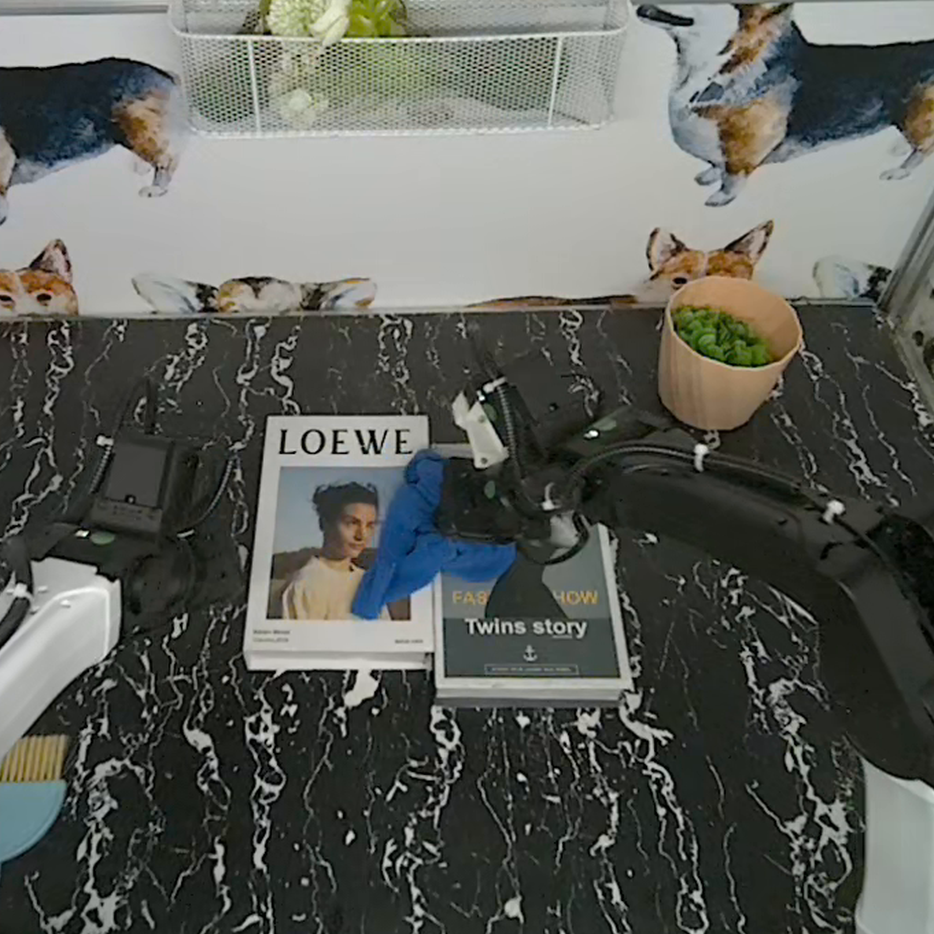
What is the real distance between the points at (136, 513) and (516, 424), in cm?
28.5
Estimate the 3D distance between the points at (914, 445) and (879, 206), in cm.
28.0
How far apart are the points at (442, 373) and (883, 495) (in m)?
0.489
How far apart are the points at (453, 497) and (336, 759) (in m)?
0.256
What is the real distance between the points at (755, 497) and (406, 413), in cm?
56.9
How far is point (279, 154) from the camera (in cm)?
111.5
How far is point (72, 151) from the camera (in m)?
1.099
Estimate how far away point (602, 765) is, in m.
0.890
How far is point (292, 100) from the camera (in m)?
0.901
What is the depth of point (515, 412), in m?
0.774
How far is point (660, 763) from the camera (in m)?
0.890
